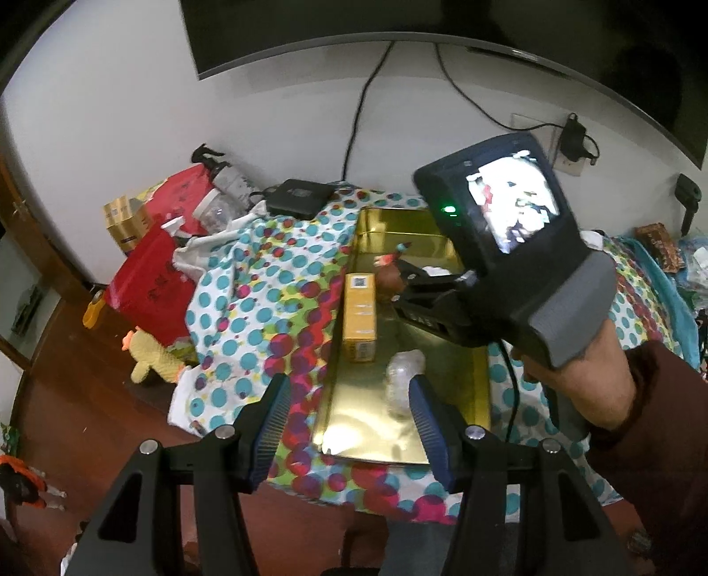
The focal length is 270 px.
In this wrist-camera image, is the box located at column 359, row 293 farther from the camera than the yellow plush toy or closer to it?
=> Closer.
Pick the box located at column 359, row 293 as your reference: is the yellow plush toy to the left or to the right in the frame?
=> Left.
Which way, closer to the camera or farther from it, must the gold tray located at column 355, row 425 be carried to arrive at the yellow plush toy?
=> Farther.
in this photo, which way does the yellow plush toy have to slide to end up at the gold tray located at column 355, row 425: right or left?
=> Right.
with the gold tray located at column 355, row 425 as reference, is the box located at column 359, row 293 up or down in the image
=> Up.
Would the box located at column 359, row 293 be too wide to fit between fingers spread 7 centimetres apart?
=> No.
